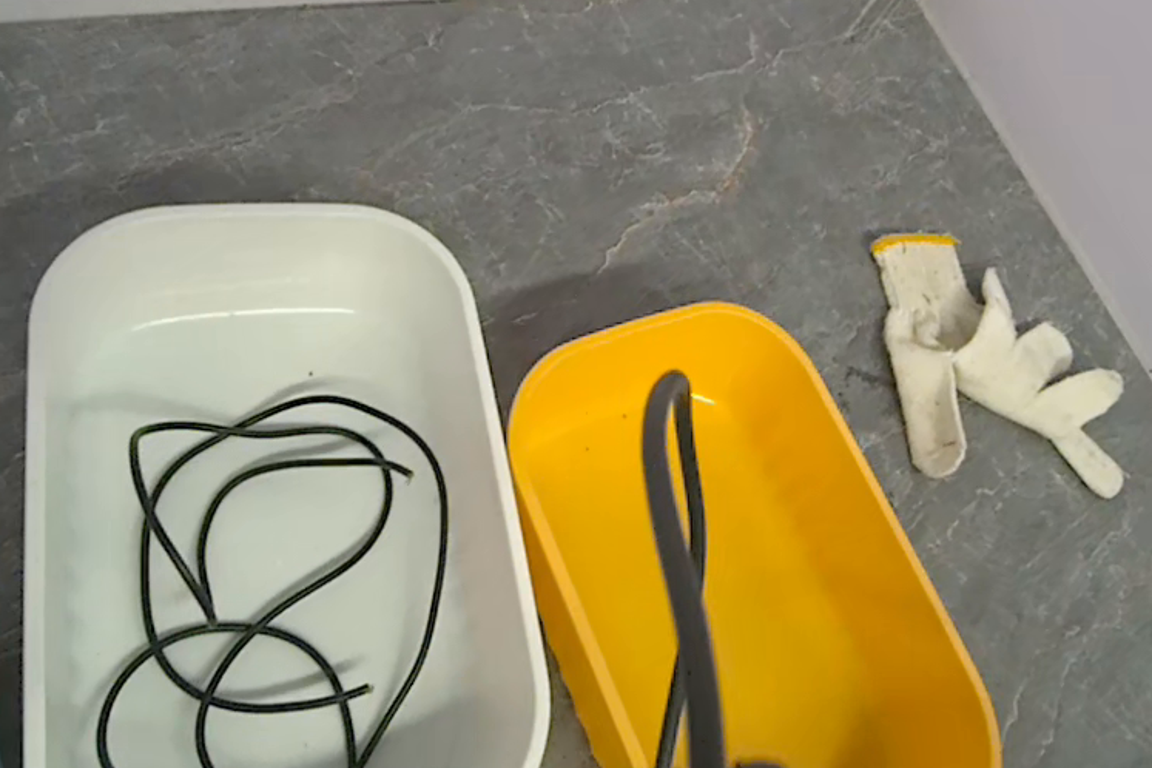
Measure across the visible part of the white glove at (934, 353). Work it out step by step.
Actual size ≈ 15.2 cm
Endpoints: (918, 235), (952, 473)
Apparent size = √((952 − 918)² + (473 − 235)²) = 240 px
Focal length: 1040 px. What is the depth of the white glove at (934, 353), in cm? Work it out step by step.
Distance from the camera = focal length × actual size / apparent size = 1040 × 15.2 / 240 = 65.9 cm
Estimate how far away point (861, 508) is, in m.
0.49
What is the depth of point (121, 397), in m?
0.43
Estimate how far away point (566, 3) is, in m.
0.67
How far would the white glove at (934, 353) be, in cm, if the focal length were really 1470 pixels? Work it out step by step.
Distance from the camera = focal length × actual size / apparent size = 1470 × 15.2 / 240 = 93.1 cm
